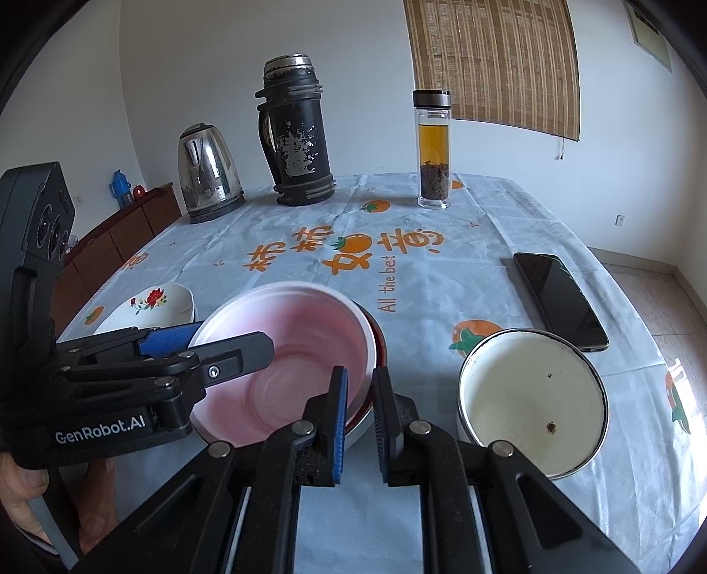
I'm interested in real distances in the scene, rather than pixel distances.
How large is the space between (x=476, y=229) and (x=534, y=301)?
176 mm

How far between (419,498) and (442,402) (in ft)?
0.242

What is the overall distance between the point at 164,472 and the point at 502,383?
0.275 m

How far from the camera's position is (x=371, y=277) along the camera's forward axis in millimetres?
312

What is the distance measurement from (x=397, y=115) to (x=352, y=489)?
1835mm

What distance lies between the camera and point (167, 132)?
158.6 centimetres

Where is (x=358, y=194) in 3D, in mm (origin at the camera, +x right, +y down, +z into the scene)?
(5, -234, 550)

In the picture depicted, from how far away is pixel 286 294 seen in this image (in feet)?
0.573

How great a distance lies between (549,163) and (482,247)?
5.789 ft

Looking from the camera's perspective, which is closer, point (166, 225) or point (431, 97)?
point (431, 97)

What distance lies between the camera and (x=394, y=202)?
1.625 ft

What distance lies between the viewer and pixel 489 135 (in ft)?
4.470

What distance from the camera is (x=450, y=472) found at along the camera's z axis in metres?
0.056

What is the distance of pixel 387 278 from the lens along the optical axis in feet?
1.008

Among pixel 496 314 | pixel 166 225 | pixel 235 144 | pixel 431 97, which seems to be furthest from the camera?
pixel 166 225

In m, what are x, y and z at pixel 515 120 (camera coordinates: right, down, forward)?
(1.036, -1.199, 1.239)

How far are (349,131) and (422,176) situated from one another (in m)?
1.413

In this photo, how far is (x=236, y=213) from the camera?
1.914ft

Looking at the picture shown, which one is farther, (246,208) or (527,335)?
(246,208)

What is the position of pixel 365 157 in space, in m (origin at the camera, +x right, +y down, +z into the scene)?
(0.061, -0.982, 1.632)

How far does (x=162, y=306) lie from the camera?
0.263 metres

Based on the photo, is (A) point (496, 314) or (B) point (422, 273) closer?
(A) point (496, 314)

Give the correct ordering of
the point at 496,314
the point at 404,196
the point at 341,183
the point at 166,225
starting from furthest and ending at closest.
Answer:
the point at 166,225
the point at 341,183
the point at 404,196
the point at 496,314
